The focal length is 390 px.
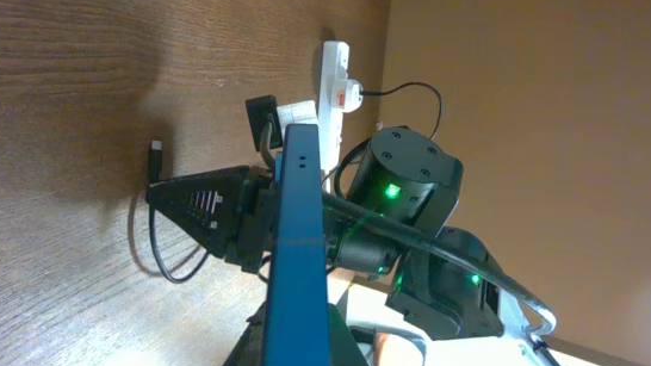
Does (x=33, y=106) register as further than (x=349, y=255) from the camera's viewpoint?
No

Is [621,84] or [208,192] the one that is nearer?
[208,192]

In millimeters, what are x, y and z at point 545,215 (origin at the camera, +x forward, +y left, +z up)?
(888, -493, -72)

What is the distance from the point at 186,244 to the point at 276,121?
172 mm

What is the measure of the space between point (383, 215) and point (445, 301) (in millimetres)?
80

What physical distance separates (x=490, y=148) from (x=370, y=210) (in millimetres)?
733

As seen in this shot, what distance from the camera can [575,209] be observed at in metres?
0.862

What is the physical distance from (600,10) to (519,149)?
301 millimetres

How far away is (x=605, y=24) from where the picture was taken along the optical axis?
776 millimetres

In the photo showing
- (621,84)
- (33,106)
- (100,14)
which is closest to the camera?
(33,106)

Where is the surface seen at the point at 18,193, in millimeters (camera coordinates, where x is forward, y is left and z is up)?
(221, 184, -6)

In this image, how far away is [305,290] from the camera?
80 mm

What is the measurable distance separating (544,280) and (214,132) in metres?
0.869

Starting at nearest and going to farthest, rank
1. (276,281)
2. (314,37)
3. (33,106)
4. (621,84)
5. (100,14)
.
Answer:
1. (276,281)
2. (33,106)
3. (100,14)
4. (314,37)
5. (621,84)

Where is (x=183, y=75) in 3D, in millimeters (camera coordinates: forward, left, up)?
(331, 124, 93)

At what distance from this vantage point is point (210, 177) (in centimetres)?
29.3

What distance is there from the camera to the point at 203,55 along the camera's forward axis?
13.82 inches

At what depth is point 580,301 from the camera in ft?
2.959

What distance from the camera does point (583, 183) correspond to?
845mm

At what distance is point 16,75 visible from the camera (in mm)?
209

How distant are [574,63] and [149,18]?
0.832 meters

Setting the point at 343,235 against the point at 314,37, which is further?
the point at 314,37

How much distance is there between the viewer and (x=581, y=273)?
0.886 metres
